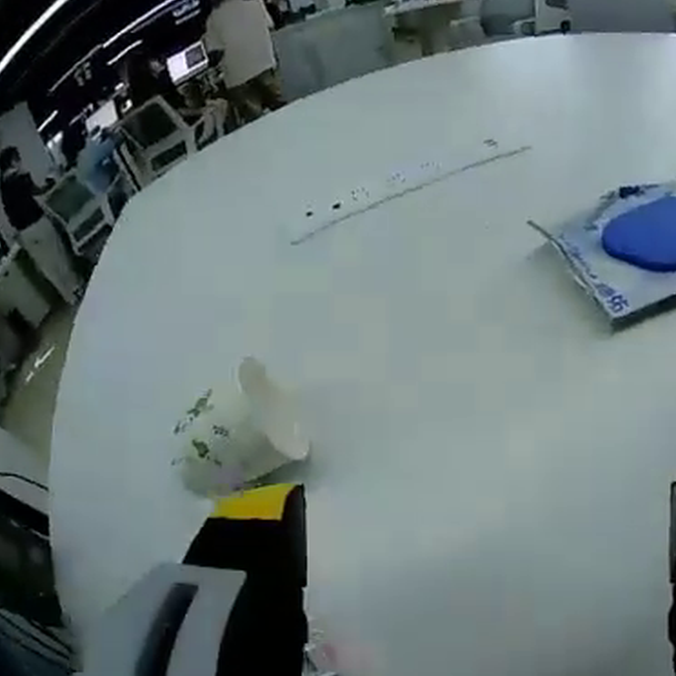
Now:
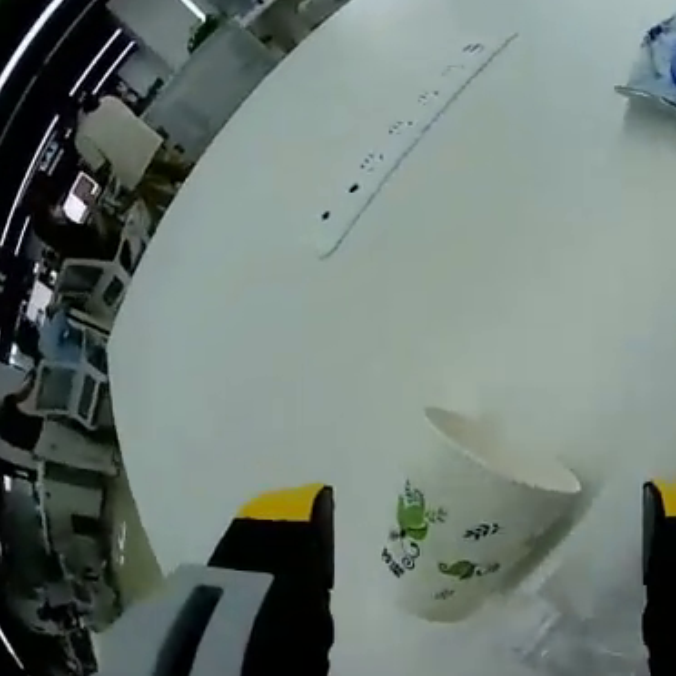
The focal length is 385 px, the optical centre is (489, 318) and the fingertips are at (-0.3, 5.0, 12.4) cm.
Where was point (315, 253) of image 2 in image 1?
[287, 237]
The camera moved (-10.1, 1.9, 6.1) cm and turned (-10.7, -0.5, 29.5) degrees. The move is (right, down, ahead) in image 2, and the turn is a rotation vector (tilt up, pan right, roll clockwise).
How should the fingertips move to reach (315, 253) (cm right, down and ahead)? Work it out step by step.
Match in image 1: (287, 237)
Lens distortion: too large to triangulate
Estimated depth: about 28.9 cm
Right of the camera: about -14.2 cm
Down from the camera: about -5.4 cm
From the fingertips = (right, down, depth) - fingertips = (-14.2, -5.4, 28.9) - (-0.3, 5.0, 12.4) = (-13.9, -10.4, 16.5) cm
Between the fingers? no
